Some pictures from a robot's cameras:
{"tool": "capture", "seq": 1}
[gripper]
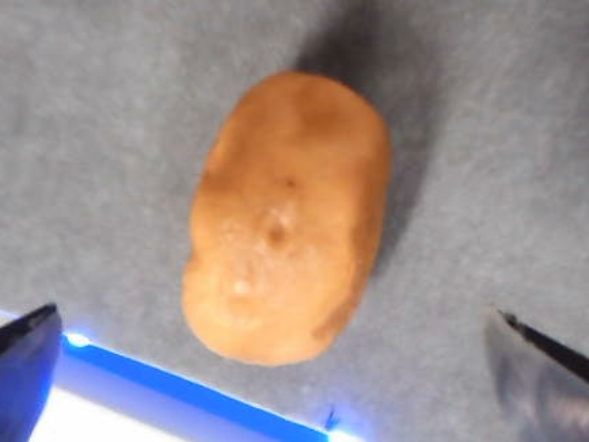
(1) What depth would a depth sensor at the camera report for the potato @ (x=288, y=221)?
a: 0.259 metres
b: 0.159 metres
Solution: b
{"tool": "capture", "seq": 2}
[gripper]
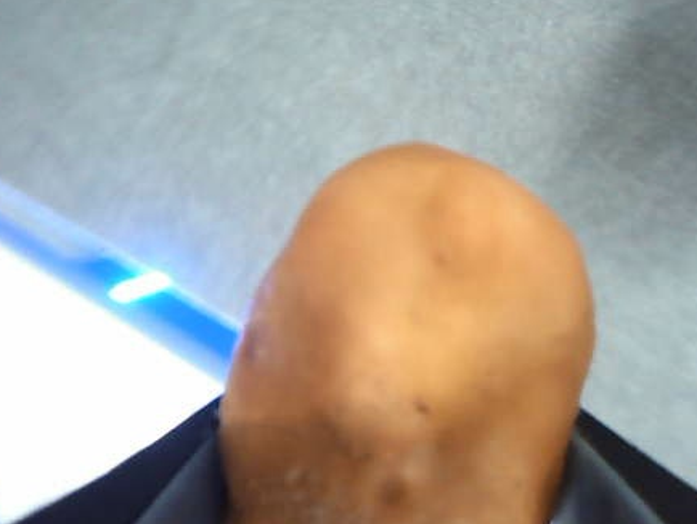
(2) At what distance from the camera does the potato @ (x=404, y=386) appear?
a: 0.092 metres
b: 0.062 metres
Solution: a
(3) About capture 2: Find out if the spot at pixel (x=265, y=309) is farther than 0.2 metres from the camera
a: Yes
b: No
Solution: b
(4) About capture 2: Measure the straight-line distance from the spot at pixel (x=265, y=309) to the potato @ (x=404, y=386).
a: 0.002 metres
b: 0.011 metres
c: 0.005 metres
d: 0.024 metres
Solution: d
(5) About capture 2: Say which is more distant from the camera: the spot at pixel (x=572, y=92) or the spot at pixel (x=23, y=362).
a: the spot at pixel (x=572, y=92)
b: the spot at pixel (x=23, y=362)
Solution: b
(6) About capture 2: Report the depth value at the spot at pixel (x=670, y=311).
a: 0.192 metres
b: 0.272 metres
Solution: b
